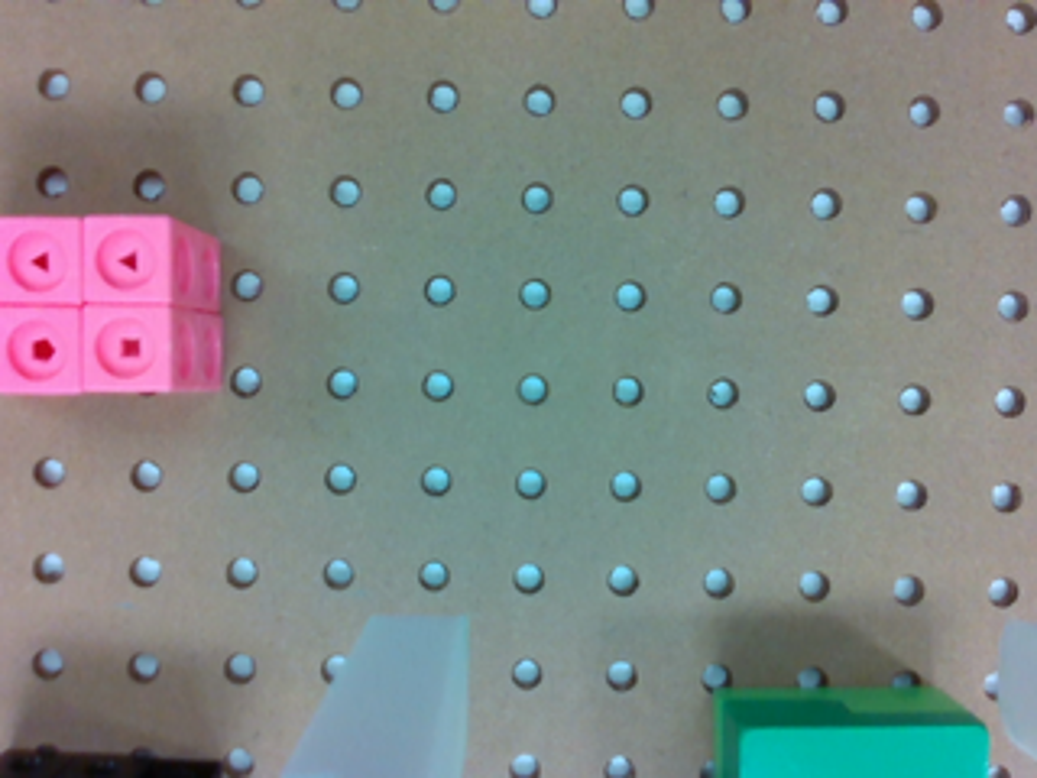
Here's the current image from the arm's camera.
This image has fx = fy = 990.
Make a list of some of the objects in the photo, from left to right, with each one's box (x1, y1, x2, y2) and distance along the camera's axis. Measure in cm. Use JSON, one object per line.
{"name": "pink cube block", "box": [0, 217, 84, 305], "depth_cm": 22.9}
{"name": "pink cube block", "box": [0, 305, 84, 395], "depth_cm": 23.3}
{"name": "pink cube block", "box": [81, 305, 224, 392], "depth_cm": 23.1}
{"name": "pink cube block", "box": [84, 214, 220, 311], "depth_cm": 22.8}
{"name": "green block", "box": [713, 687, 988, 778], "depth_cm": 23.6}

